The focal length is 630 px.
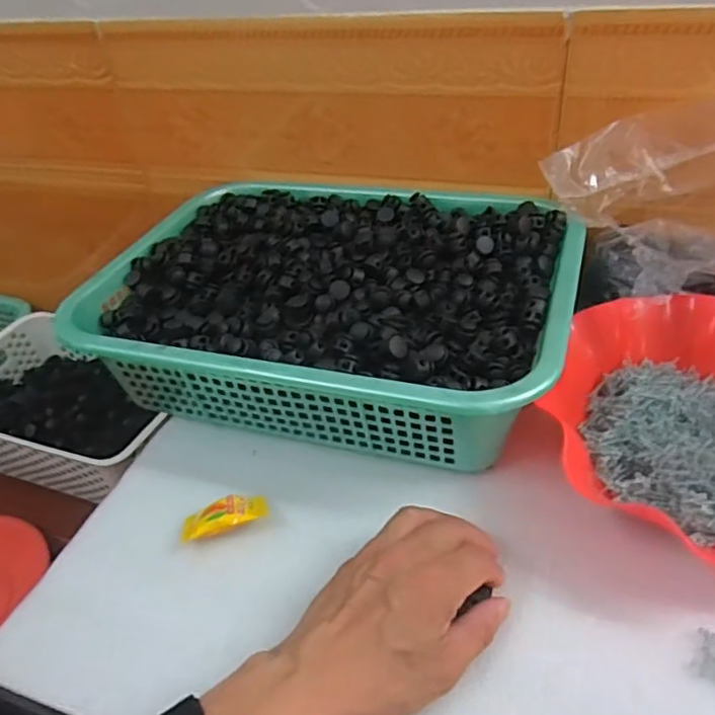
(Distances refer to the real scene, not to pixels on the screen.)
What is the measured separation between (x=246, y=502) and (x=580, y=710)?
240mm

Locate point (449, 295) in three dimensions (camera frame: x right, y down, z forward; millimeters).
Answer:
(73, -50, 504)

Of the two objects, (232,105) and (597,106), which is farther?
(232,105)

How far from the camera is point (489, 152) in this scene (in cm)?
57.2

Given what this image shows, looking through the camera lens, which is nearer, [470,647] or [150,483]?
[470,647]

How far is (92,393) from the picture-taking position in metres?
0.80

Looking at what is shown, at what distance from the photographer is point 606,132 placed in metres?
0.52

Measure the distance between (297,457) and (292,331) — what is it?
99 millimetres

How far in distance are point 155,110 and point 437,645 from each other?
0.59 m

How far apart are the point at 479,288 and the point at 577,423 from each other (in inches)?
5.06

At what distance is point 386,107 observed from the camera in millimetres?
586

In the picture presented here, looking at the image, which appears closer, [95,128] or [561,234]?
[561,234]

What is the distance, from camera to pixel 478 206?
1.994 feet

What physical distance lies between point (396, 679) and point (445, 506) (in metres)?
0.15

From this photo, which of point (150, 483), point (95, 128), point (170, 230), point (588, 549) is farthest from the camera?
point (95, 128)

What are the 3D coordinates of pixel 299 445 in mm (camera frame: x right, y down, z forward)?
(-47, 70, 506)

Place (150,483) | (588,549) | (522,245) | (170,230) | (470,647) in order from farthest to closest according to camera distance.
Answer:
(170,230) > (522,245) > (150,483) > (588,549) > (470,647)

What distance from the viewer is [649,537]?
412mm

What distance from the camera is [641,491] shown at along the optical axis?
413 millimetres

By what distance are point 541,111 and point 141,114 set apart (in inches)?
16.34

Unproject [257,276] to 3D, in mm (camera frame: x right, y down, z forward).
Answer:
(-87, -70, 549)

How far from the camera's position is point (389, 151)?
60.9 centimetres

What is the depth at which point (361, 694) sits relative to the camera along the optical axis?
1.018 ft
